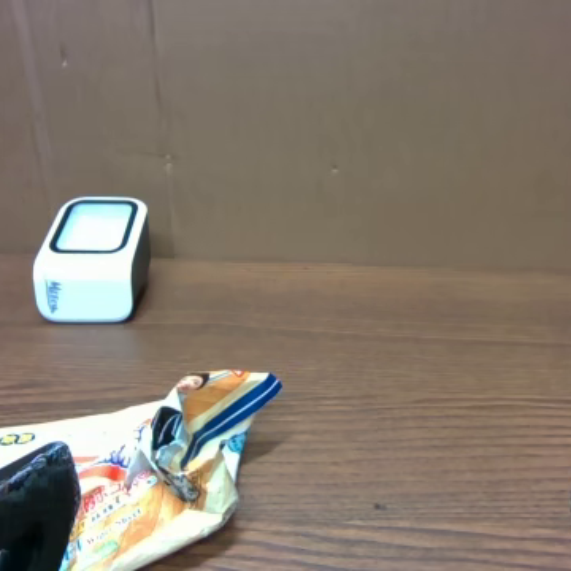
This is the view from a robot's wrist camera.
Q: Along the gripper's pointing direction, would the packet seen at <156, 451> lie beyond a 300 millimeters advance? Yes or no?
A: No.
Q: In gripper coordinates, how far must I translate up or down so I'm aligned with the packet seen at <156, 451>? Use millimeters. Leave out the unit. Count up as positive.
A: -125
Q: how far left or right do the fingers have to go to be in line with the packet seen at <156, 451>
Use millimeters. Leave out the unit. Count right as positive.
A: -90
